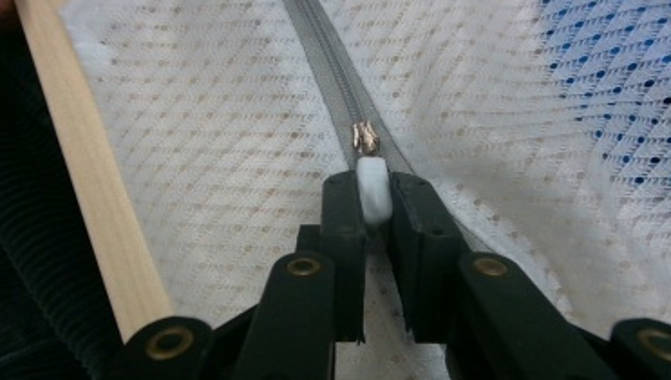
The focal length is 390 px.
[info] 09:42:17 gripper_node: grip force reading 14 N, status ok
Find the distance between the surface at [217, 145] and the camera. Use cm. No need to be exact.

roughly 12 centimetres

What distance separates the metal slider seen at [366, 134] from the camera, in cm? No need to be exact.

roughly 12 centimetres

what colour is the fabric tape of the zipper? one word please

gray

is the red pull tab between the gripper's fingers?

it's there, but it's white, not red

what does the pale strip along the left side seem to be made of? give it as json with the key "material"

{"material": "wood"}

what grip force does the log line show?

14 N

